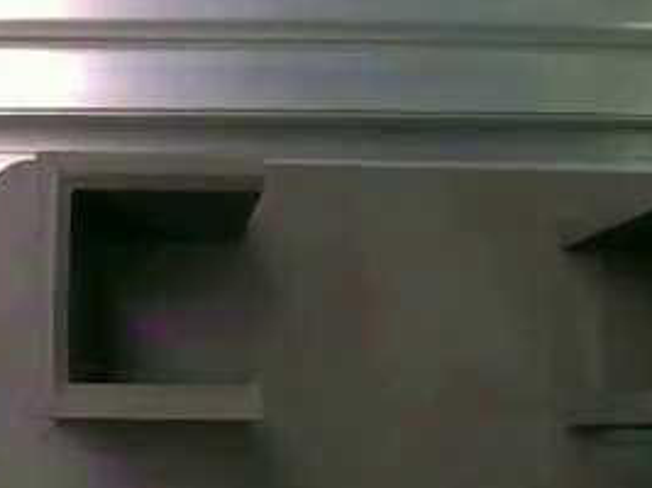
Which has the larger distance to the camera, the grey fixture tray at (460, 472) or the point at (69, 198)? My answer is the grey fixture tray at (460, 472).
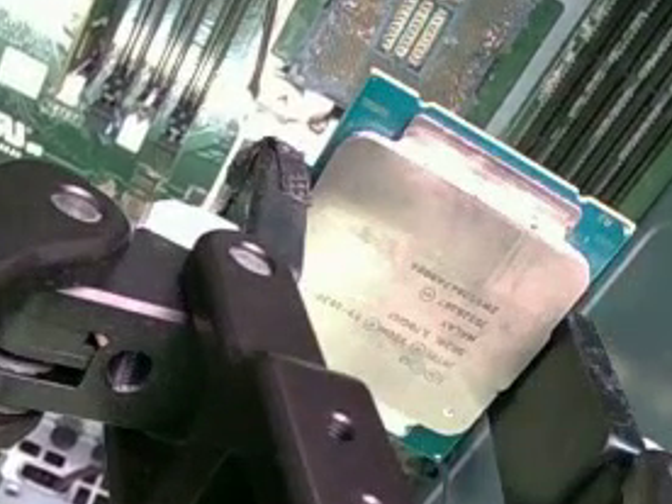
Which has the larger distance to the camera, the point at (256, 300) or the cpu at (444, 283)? My answer is the cpu at (444, 283).
